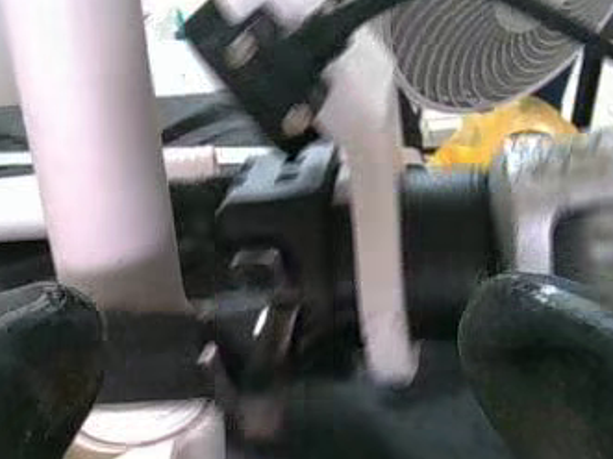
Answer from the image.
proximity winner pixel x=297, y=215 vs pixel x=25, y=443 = Pixel x=25, y=443
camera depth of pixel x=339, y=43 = 17 centimeters
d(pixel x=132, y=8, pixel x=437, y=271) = 10 centimeters
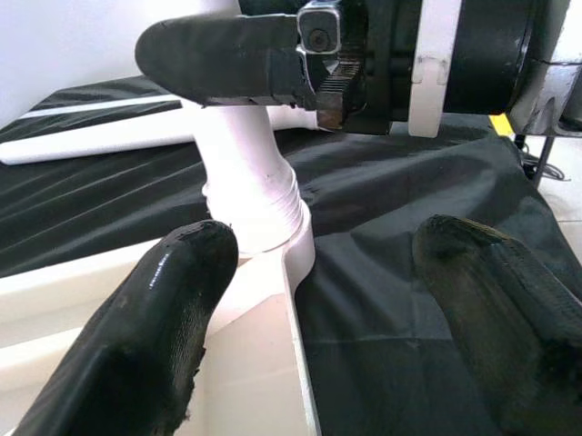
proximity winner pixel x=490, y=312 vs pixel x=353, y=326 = Pixel x=490, y=312
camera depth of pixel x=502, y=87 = 10 centimeters
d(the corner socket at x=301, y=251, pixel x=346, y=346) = 7 centimeters
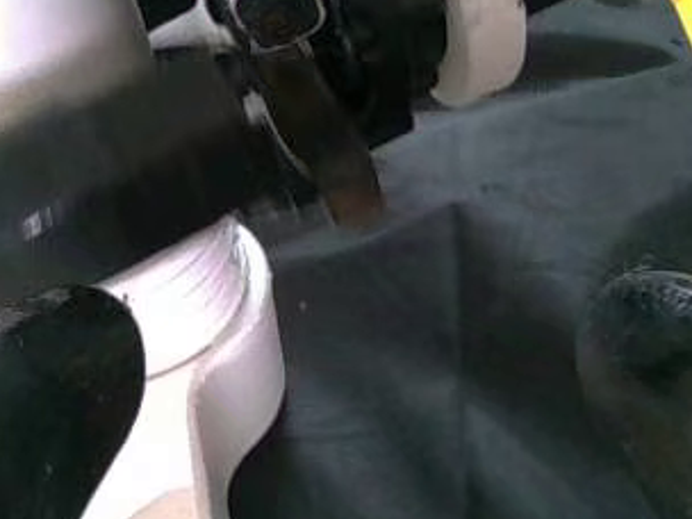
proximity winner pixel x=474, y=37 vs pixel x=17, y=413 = Pixel x=17, y=413
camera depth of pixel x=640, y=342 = 9 centimeters
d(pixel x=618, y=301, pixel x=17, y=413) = 6 centimeters
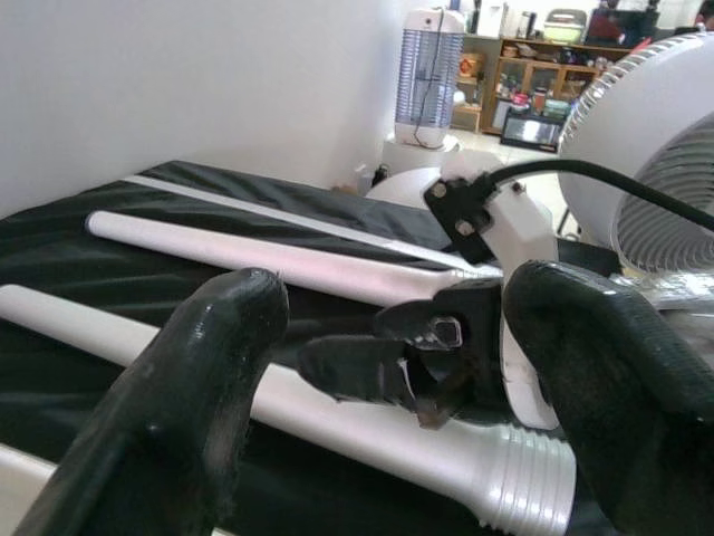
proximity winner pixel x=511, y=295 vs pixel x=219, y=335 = Pixel x=219, y=335
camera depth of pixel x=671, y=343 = 6 centimeters
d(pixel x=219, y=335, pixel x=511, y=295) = 6 centimeters
